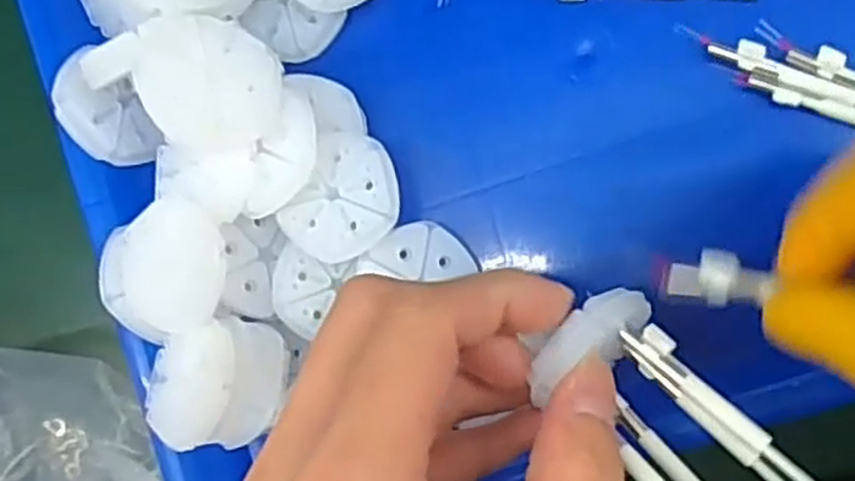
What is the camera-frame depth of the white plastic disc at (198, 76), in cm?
24.1
